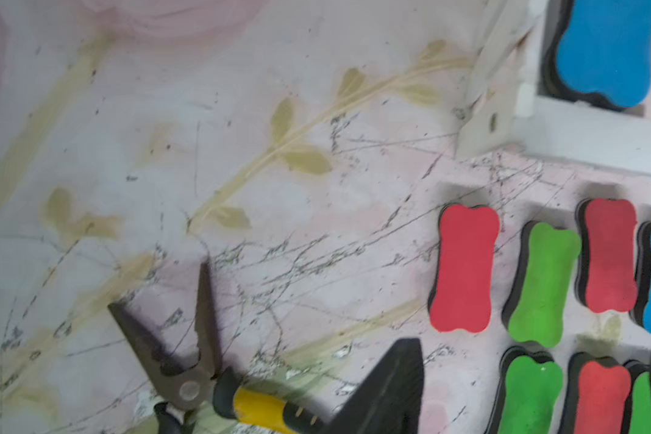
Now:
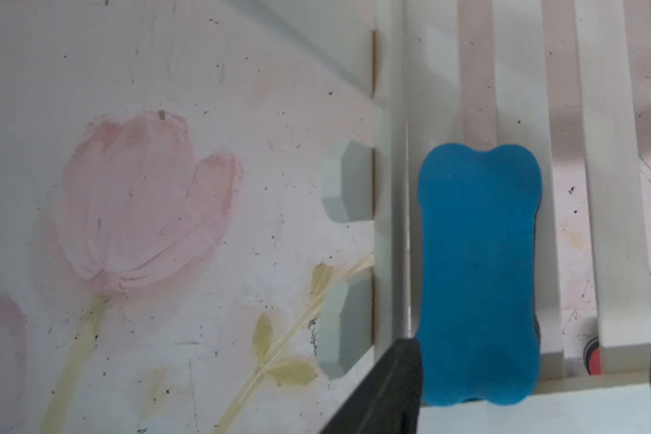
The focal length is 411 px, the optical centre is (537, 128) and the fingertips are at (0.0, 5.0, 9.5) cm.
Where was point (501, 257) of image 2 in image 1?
out of view
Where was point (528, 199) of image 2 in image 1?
out of view
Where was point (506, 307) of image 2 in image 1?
[632, 38]
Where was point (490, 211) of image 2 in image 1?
out of view
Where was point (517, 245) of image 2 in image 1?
out of view
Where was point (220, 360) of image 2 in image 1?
[233, 131]
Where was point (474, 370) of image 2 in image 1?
[604, 73]
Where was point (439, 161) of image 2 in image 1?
out of view
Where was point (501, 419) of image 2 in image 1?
[608, 126]
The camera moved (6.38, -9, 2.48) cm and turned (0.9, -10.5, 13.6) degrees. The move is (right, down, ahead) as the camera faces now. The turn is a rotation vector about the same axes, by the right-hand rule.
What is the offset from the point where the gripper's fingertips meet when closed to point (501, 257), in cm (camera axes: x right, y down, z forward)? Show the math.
In image 1: out of view, so can't triangulate
Estimated depth ≈ 12.3 cm
Right of the camera ≈ -1.1 cm
Down from the camera ≈ 3.6 cm
Offset = (right, down, depth) − fingertips = (-1.1, 3.6, 12.3) − (0.0, 5.0, 9.5) = (-1.1, -1.4, 2.8) cm
Is that point where the fingertips would close? no
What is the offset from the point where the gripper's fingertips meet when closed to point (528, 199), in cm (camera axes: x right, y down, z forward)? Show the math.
In image 1: out of view, so can't triangulate
Estimated depth ≈ 12.6 cm
Right of the camera ≈ -0.3 cm
Down from the camera ≈ 2.0 cm
Offset = (right, down, depth) − fingertips = (-0.3, 2.0, 12.6) − (0.0, 5.0, 9.5) = (-0.3, -3.0, 3.1) cm
Is that point where the fingertips would close? no
